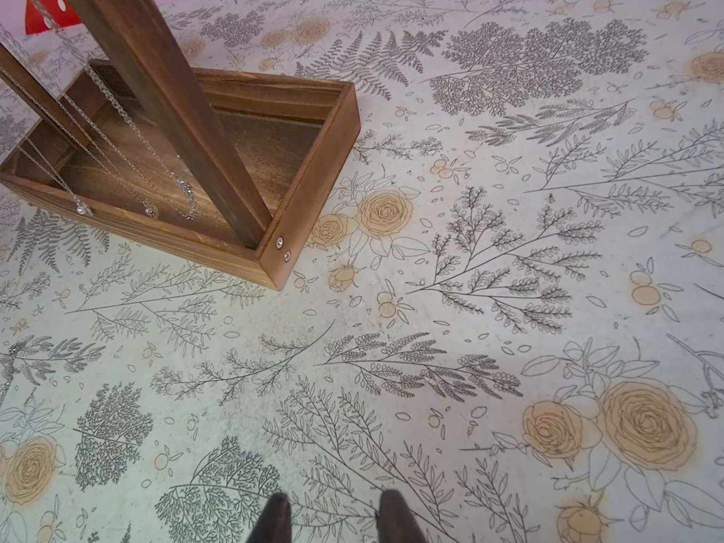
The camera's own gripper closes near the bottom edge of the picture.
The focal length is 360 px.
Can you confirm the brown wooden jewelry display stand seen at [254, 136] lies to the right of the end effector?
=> nope
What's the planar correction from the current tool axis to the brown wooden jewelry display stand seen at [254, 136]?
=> left 7.2 cm, then up 7.3 cm
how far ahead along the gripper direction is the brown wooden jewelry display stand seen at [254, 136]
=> 28.9 cm
